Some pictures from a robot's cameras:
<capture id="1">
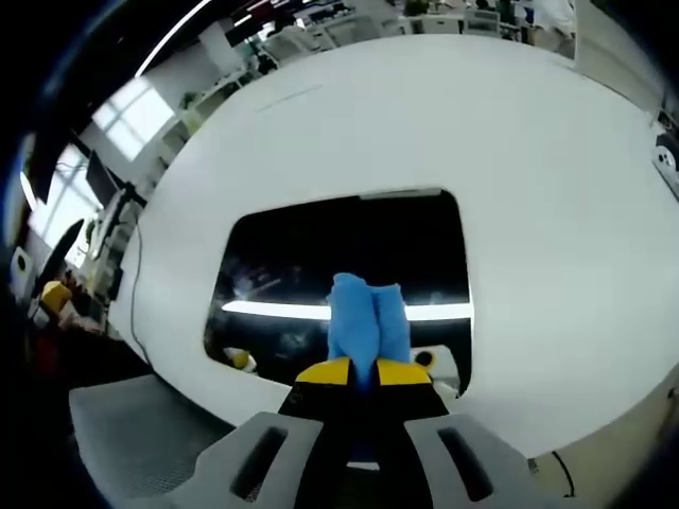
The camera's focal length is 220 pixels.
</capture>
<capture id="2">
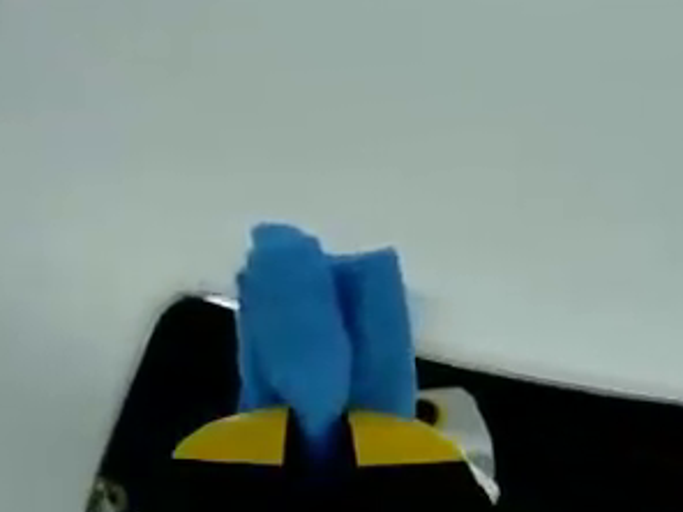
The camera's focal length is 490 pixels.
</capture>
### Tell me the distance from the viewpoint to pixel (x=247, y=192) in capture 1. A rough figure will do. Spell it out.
ten inches

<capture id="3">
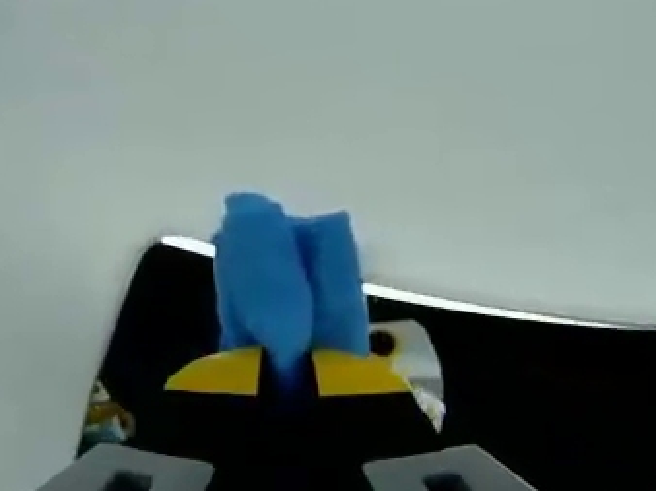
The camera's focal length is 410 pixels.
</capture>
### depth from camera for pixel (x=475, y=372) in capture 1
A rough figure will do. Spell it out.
four inches

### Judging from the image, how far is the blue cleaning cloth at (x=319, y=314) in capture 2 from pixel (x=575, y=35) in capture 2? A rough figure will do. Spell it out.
six inches

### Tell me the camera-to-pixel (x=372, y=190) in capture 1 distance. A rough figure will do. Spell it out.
eight inches

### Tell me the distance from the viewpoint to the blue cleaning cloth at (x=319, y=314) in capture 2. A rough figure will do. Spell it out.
four inches

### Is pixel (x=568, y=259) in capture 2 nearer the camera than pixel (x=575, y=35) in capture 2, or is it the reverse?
pixel (x=568, y=259) in capture 2

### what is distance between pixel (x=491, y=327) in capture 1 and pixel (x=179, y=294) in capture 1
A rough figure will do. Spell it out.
thirteen inches

